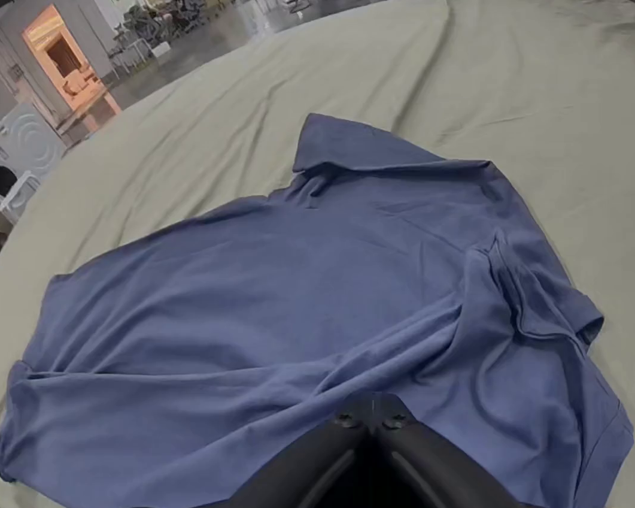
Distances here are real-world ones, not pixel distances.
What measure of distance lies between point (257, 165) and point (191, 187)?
4.06 inches

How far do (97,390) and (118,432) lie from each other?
0.052 m

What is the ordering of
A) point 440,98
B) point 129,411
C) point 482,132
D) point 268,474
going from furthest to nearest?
point 440,98 → point 482,132 → point 129,411 → point 268,474

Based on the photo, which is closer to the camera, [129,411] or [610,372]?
[610,372]

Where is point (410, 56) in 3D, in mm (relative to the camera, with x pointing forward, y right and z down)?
(472, 139, -319)

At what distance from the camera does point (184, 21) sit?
5.299m

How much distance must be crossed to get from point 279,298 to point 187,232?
16.7cm

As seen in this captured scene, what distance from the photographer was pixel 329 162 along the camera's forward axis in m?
0.333

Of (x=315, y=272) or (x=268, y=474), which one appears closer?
(x=268, y=474)

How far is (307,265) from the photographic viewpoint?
0.282 m

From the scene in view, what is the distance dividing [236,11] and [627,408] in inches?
265.80

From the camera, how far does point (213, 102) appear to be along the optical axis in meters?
0.643

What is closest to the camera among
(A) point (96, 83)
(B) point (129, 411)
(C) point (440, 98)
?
(B) point (129, 411)

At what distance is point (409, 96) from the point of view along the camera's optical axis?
0.393m

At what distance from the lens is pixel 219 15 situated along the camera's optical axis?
214.16 inches

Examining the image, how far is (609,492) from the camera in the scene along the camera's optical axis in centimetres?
10.6

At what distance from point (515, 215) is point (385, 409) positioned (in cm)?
20.8

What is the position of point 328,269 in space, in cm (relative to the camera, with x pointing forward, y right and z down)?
(27.1, 0.8, 1.3)

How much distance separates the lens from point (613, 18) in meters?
0.387

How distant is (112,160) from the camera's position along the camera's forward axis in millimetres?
699

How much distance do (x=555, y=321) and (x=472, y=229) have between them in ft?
0.314

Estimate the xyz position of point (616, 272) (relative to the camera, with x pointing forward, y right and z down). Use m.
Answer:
(0.176, 0.209, 0.013)

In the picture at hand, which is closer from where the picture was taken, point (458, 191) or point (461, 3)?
point (458, 191)
